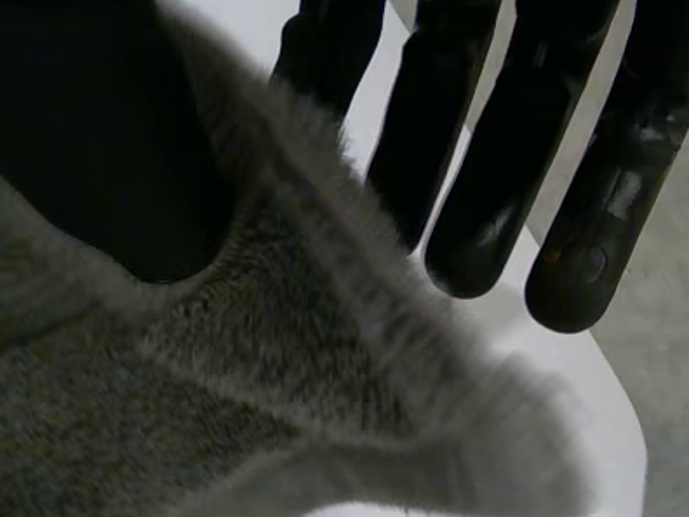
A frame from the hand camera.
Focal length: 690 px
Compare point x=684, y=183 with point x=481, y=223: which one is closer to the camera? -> Point x=481, y=223.
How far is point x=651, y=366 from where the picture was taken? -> 53.2 cm.
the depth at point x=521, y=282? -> 46.4 cm.
